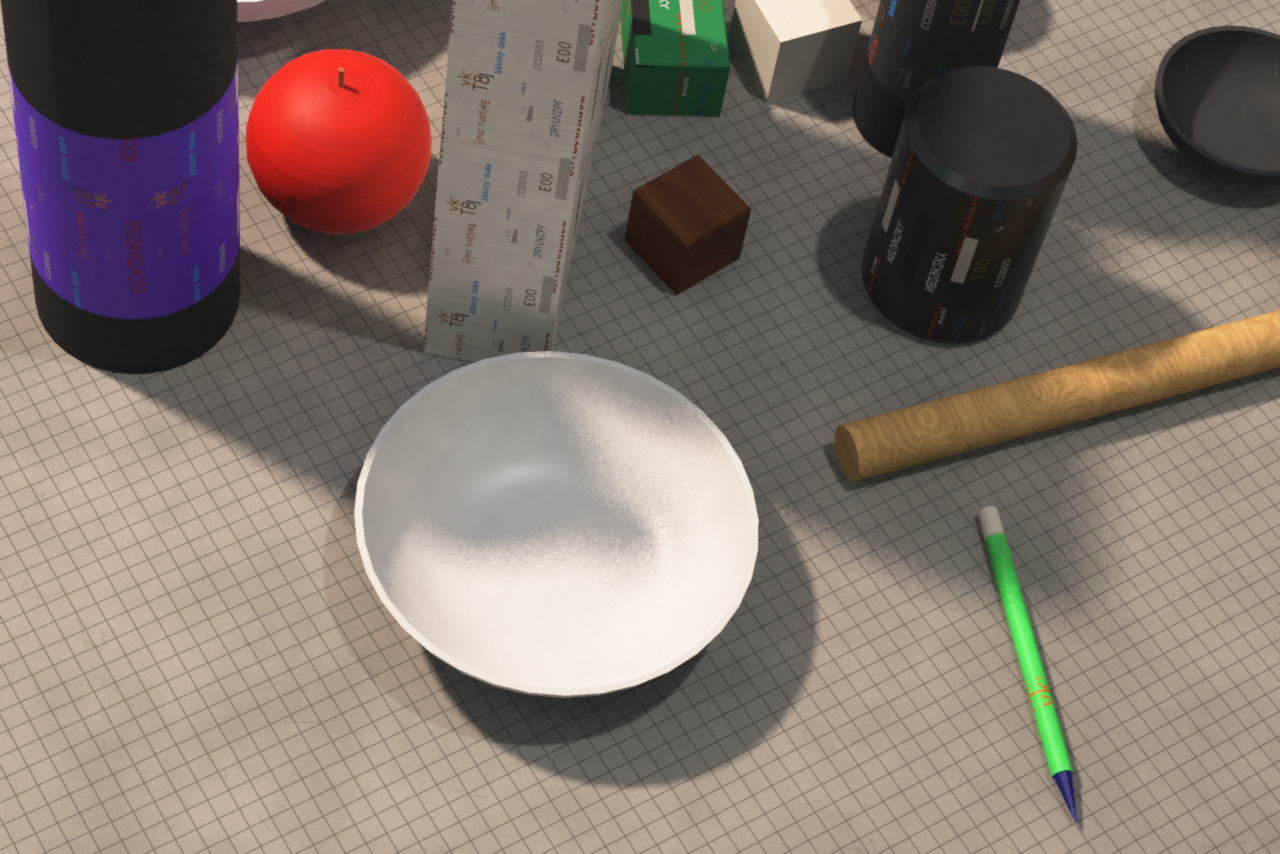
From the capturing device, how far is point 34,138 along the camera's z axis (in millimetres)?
1046

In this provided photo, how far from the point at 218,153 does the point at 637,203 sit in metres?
0.21

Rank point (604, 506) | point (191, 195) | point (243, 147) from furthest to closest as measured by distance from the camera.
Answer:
point (243, 147) > point (604, 506) > point (191, 195)

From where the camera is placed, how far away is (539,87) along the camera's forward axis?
3.365 feet

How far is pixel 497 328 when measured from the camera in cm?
115.4

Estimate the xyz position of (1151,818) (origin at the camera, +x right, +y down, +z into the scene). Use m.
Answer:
(0.206, 0.158, 1.091)

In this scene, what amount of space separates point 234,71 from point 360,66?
125 mm

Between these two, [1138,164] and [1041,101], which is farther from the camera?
[1138,164]

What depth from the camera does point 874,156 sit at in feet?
4.17

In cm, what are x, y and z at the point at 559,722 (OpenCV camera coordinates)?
(-3.2, 11.8, 108.4)

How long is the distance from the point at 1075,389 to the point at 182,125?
403mm

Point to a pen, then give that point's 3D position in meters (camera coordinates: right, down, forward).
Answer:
(1028, 654), at (0.160, 0.094, 1.117)

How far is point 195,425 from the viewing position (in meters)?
1.14

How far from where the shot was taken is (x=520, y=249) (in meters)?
1.11

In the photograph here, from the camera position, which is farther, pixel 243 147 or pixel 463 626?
pixel 243 147

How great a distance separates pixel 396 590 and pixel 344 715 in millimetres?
54

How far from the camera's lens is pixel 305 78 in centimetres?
116.2

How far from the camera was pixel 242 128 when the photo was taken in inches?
48.66
